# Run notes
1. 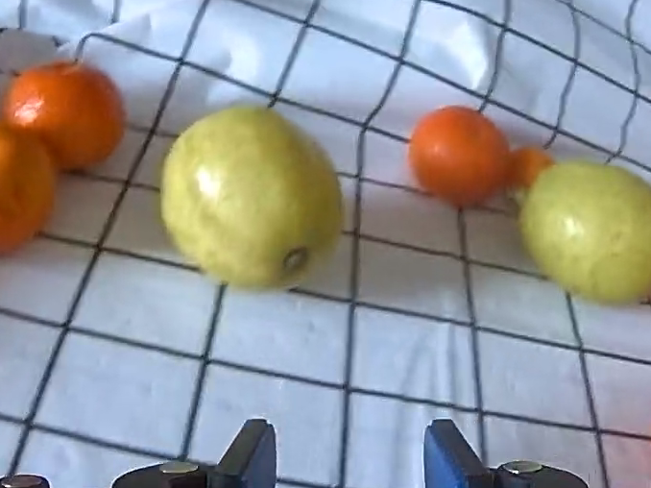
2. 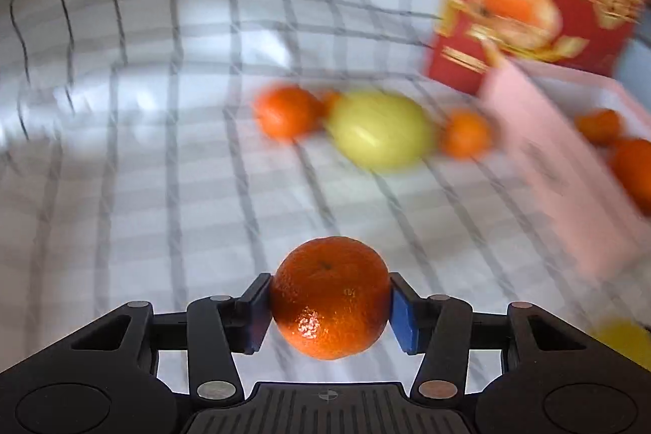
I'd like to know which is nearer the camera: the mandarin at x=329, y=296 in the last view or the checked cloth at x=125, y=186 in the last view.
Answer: It's the mandarin.
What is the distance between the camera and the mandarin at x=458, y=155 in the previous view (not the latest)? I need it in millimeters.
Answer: Depth: 305mm.
